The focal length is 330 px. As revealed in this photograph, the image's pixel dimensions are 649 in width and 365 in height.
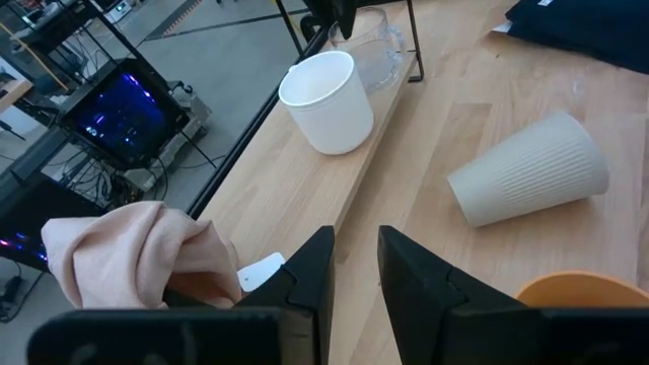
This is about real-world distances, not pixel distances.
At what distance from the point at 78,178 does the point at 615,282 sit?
274.4 cm

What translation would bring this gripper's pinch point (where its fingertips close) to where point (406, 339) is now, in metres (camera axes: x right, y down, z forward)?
(0.009, 0.018, -0.030)

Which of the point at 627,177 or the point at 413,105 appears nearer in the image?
the point at 627,177

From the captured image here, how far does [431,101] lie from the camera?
0.451 meters

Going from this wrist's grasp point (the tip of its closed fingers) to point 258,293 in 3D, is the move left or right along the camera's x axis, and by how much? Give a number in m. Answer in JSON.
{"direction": "left", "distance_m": 0.023}

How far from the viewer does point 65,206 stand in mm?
1942

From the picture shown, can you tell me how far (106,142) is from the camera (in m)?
1.945

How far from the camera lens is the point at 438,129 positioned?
416mm

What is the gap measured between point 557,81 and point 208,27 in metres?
4.037

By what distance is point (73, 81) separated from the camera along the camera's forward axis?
89.17 inches

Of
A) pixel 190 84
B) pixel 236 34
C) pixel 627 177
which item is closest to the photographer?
pixel 627 177

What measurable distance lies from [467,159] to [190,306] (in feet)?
1.037

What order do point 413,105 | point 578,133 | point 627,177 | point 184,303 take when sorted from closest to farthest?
point 184,303 → point 578,133 → point 627,177 → point 413,105

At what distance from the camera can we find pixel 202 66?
3165 mm

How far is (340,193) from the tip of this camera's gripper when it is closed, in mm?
248

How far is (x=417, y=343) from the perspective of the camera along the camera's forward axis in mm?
72

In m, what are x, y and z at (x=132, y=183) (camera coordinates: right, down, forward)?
(-1.200, -0.016, 2.012)

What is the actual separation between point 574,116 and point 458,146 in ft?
0.394

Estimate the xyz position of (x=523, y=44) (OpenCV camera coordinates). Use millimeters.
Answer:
(270, -194, 446)

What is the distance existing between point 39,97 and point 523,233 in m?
2.663

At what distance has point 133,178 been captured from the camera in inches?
79.26

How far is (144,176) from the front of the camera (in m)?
2.058

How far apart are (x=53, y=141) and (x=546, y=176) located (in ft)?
8.554

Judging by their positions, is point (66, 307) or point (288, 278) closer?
point (288, 278)

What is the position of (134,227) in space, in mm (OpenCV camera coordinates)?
(-121, 26, 204)

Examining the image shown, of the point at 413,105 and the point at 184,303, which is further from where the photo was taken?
the point at 413,105

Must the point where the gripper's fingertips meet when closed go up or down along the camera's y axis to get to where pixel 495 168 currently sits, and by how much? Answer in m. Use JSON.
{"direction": "up", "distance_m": 0.034}
